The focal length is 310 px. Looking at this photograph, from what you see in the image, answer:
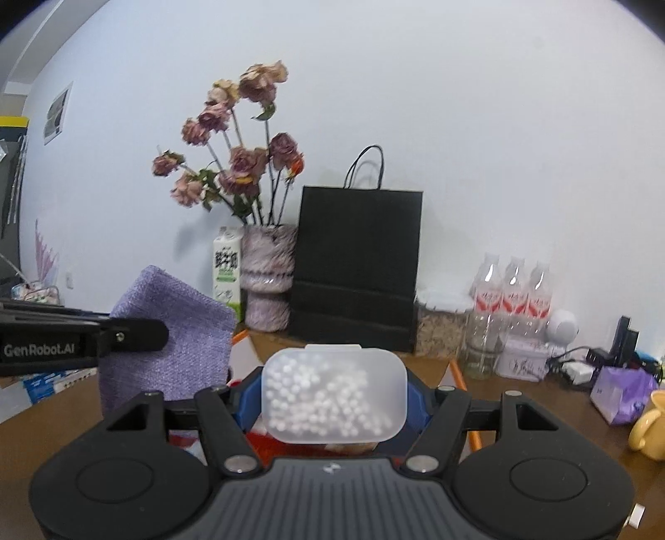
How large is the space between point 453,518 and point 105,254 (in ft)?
4.549

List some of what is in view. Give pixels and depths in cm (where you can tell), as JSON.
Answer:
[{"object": "pouch", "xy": [175, 337], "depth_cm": 17.7}, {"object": "purple packet", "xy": [621, 395]}, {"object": "yellow cup", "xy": [648, 428]}, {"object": "frosted plastic box", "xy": [335, 395], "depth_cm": 11.2}]

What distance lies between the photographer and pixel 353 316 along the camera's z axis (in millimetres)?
618

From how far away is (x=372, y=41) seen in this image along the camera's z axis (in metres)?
0.569

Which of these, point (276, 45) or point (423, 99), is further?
point (276, 45)

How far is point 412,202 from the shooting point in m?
0.534

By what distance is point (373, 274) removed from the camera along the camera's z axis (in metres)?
0.591

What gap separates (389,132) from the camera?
0.620 m

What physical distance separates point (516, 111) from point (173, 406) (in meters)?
0.784

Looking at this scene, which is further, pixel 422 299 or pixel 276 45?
pixel 276 45

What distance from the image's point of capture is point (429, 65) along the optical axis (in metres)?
0.548

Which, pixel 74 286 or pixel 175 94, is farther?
pixel 74 286

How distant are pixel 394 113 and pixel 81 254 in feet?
4.677

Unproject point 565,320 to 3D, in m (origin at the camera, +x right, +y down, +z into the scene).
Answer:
(0.498, 0.042, 0.524)

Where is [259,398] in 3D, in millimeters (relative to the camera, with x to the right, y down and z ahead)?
(-28, 38, 113)

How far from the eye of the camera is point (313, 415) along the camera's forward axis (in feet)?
0.355

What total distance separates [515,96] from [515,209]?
280 millimetres

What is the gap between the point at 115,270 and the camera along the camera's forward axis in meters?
1.005
